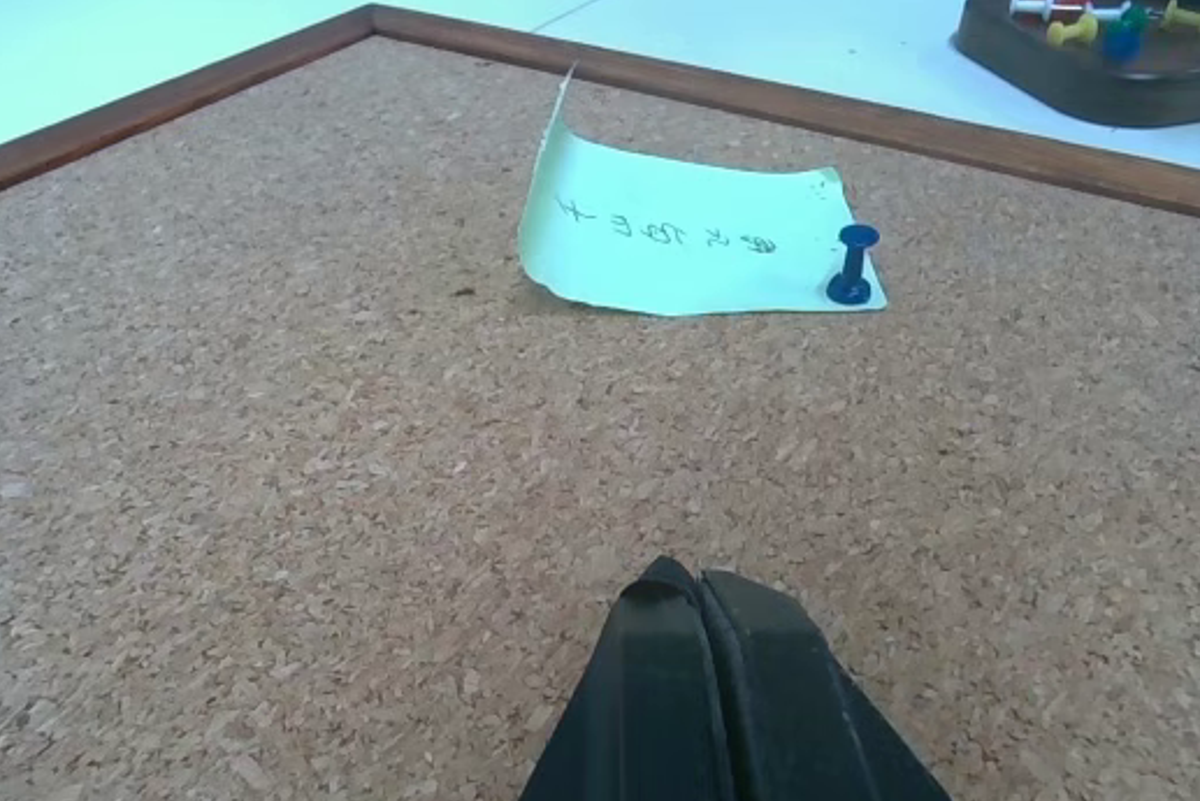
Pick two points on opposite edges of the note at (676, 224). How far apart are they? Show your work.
Actual span: about 8.2 cm
Edges: (533, 167), (884, 308)
Span in pixels = sqrt((884 - 533)^2 + (308 - 167)^2) = 378 px
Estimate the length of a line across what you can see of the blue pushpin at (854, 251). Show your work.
Actual span: about 1.6 cm
Edges: (847, 305), (858, 222)
Span in pixels = sqrt((858 - 847)^2 + (305 - 222)^2) = 84 px
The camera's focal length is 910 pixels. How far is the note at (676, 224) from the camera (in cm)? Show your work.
Depth = focal length * actual span / span in pixels = 910 * 8.2 / 378 = 19.7 cm
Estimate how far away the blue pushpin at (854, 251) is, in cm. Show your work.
Depth = focal length * actual span / span in pixels = 910 * 1.6 / 84 = 17.3 cm
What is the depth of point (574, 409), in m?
0.155
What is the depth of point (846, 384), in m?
0.159
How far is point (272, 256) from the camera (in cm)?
19.4
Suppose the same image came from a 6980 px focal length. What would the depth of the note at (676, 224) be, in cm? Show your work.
Depth = focal length * actual span / span in pixels = 6980 * 8.2 / 378 = 151.4 cm
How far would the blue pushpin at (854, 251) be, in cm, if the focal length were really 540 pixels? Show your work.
Depth = focal length * actual span / span in pixels = 540 * 1.6 / 84 = 10.3 cm
